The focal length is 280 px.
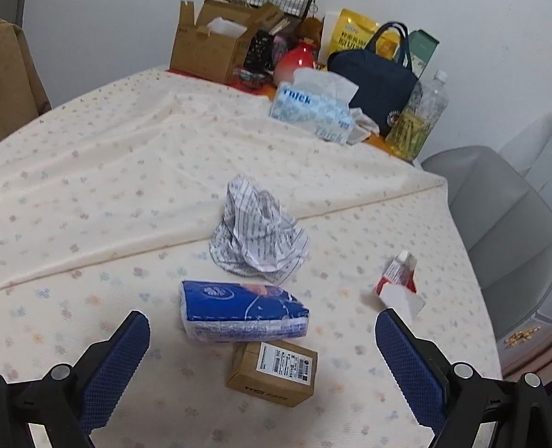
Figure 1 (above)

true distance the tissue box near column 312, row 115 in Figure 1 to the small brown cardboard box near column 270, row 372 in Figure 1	15.6in
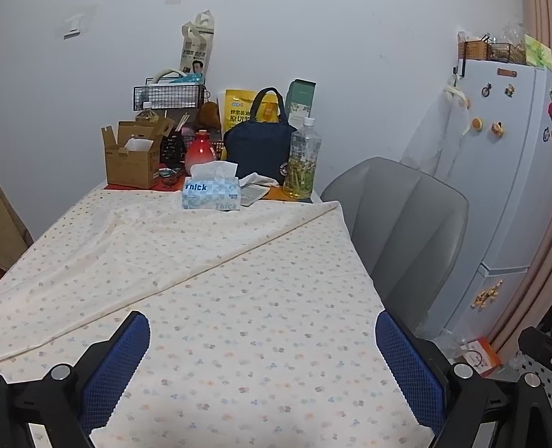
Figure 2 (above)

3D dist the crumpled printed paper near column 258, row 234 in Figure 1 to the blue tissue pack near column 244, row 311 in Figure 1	2.4in
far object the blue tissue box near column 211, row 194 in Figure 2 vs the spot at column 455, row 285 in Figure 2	the spot at column 455, row 285 in Figure 2
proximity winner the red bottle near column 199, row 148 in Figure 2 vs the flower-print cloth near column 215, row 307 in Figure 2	the flower-print cloth
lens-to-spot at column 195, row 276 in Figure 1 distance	7.8in
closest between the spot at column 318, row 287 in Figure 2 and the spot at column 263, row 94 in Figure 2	the spot at column 318, row 287 in Figure 2
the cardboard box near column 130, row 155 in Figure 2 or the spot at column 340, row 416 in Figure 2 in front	the spot at column 340, row 416 in Figure 2
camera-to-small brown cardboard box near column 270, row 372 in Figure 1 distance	5.5in
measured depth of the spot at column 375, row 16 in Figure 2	36.8in
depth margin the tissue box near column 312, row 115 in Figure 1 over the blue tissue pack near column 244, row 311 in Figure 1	11.3in
